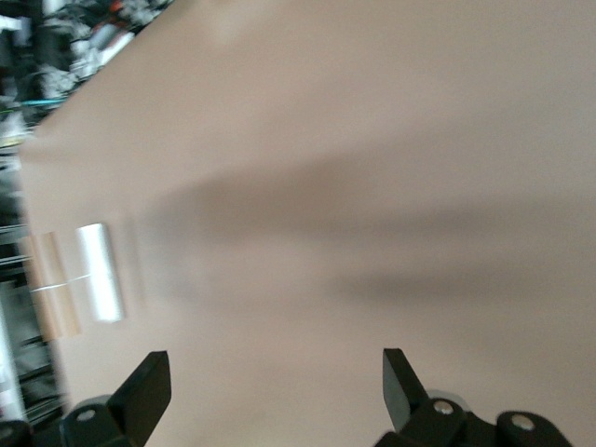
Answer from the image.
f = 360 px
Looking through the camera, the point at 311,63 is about 423 mm away.
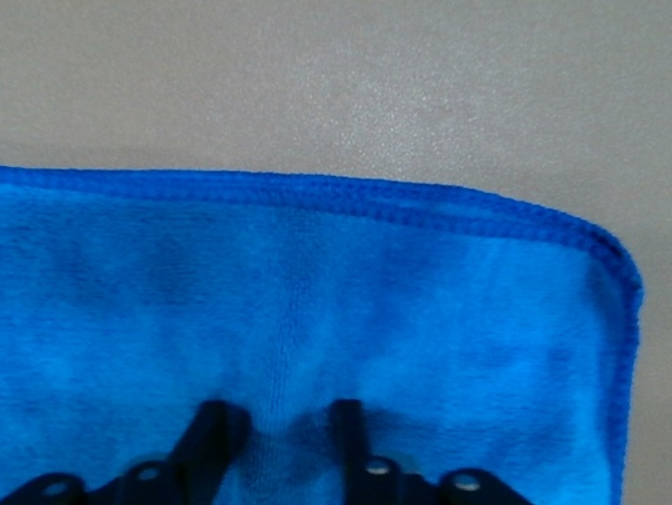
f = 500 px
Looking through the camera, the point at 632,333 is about 146 mm away.
